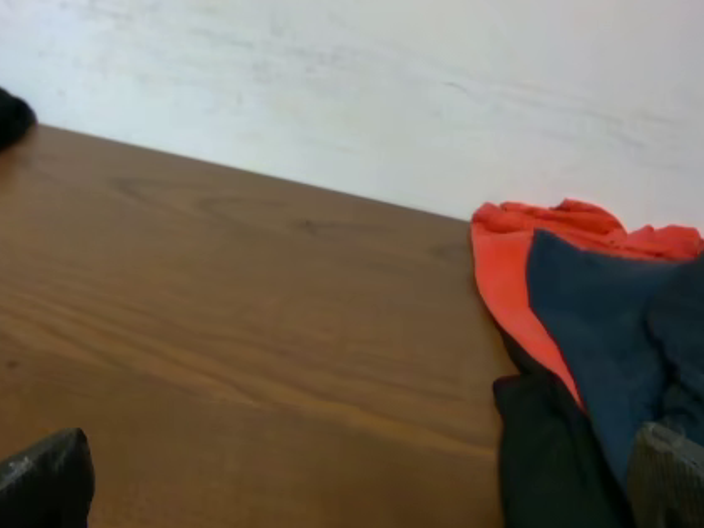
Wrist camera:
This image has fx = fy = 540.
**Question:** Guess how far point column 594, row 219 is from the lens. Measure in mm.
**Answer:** That's 571 millimetres.

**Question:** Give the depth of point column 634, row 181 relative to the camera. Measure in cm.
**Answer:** About 56 centimetres.

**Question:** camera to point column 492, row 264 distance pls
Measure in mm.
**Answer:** I'd estimate 496 millimetres.

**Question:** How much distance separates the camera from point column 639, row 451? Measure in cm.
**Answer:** That's 9 centimetres.

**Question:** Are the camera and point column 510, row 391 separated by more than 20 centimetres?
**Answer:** Yep.

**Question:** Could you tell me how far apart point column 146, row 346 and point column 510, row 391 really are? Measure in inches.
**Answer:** My estimate is 10 inches.

